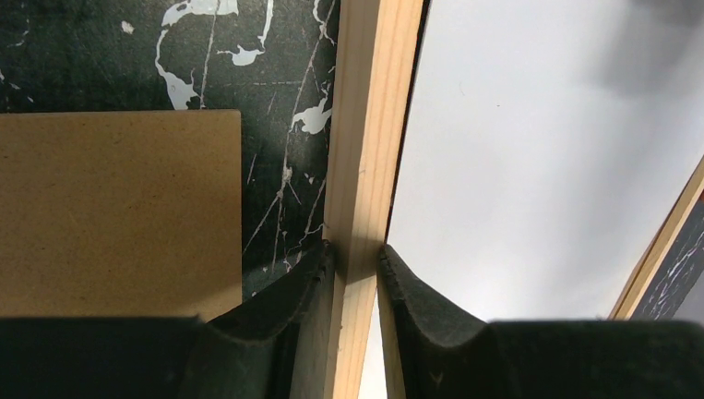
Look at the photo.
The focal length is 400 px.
Tell which is farther away: the spot at (24,205) or the spot at (198,187).
=> spot at (198,187)
Tell which is farther away: the spot at (179,103) or the spot at (12,27).
=> spot at (179,103)
Tell which is farther away: the spot at (1,183) or the spot at (447,93).
=> spot at (447,93)
